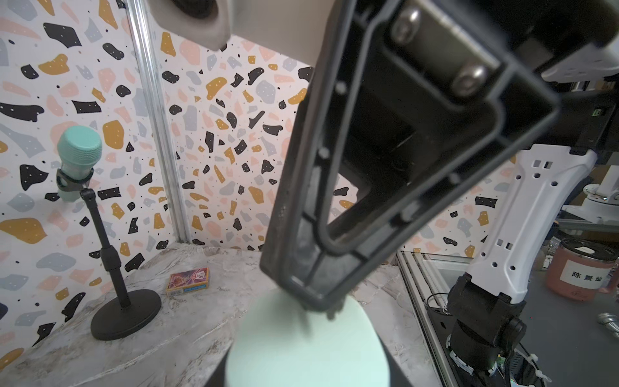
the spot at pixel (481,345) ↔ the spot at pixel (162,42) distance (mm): 935
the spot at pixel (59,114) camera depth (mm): 429
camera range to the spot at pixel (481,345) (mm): 331
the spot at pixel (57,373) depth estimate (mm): 348
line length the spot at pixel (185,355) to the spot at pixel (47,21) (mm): 631
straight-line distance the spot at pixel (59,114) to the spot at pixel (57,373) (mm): 440
